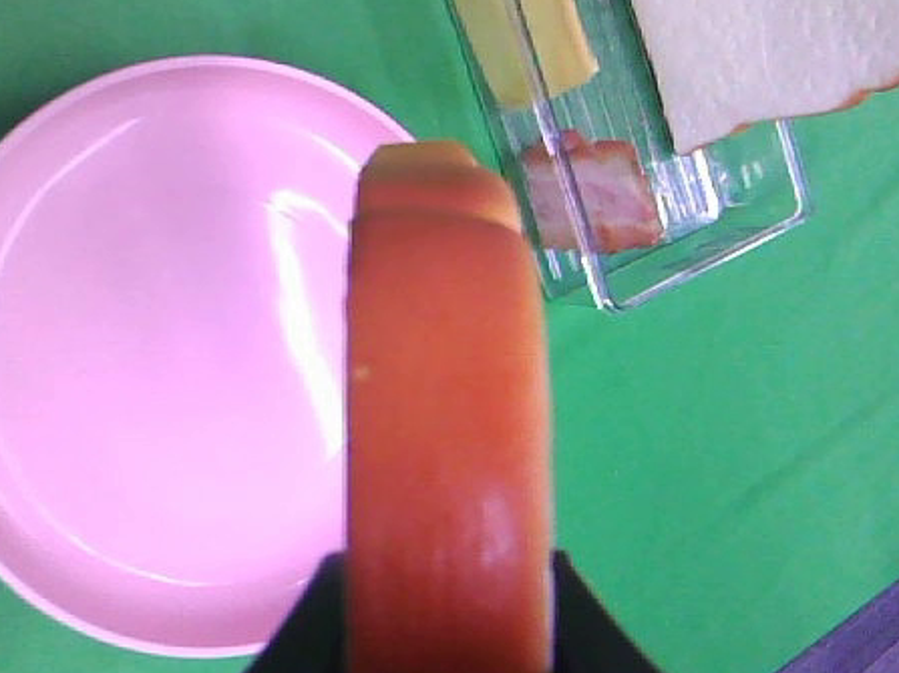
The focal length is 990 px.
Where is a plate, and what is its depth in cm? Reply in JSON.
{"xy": [129, 334], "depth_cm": 34.3}
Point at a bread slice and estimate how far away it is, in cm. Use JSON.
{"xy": [765, 19], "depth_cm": 42.3}
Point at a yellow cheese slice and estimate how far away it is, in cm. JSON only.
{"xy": [568, 63], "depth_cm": 37.0}
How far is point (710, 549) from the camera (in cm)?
50.0
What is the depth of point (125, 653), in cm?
35.2
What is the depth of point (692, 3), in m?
0.45
